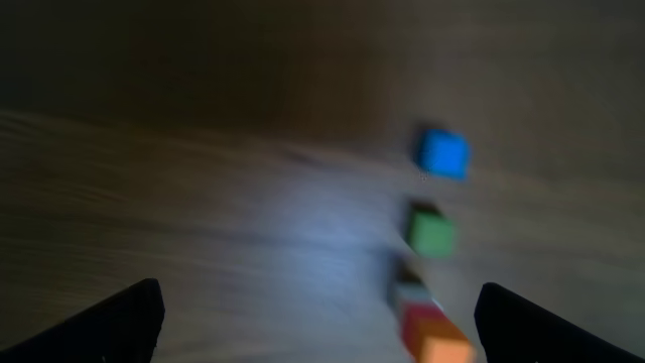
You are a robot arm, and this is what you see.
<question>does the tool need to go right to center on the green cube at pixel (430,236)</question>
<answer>Yes.</answer>
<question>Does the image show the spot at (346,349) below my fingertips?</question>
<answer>Yes.</answer>
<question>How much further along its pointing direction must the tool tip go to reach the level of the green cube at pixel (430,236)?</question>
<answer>12.2 cm.</answer>
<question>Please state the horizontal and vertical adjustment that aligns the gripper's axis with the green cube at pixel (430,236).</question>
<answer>Right: 7.3 cm and down: 6.1 cm.</answer>
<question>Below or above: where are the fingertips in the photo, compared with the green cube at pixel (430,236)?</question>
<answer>Below.</answer>
